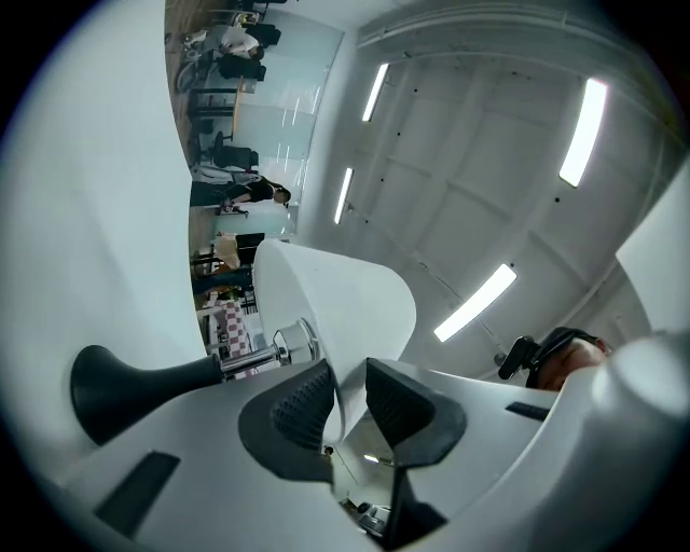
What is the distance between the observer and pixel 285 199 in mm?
2079

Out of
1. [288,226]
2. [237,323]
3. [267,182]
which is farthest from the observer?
[288,226]

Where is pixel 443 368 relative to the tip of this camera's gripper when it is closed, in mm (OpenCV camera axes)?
(1811, 1657, 2460)

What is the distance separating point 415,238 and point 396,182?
4.167 feet

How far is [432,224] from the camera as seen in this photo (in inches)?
102.17

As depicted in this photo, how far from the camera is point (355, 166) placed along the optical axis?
3.650 m

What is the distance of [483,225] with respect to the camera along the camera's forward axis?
1.901 metres

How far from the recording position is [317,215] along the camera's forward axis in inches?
170.02

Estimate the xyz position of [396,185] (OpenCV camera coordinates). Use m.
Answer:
(1.025, -1.910, 3.055)

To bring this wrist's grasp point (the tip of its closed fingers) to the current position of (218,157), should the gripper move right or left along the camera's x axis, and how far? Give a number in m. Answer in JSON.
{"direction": "left", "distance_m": 2.163}

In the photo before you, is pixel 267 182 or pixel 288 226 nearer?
pixel 267 182

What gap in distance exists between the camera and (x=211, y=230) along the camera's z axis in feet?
10.840

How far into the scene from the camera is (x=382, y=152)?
2934 millimetres

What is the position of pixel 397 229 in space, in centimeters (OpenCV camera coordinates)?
(104.9, -101.1, 323.7)

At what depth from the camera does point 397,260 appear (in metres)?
3.348

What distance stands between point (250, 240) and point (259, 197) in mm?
835

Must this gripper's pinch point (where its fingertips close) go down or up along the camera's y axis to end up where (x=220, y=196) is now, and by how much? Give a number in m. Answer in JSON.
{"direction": "up", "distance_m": 1.002}

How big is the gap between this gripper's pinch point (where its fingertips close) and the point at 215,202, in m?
2.314

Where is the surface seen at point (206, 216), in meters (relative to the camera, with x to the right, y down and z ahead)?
(-3.126, -1.369, 2.835)

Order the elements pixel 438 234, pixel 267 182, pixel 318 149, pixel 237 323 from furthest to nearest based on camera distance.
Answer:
pixel 318 149, pixel 438 234, pixel 267 182, pixel 237 323

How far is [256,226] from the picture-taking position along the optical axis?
3.982 meters

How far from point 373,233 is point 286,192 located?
7.562ft

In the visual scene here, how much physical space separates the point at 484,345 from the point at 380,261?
8.752 ft

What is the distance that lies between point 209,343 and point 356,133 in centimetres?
522.0

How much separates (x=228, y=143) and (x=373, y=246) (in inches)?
147.94

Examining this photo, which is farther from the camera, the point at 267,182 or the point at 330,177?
the point at 330,177

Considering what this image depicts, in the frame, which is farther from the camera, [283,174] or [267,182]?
[283,174]
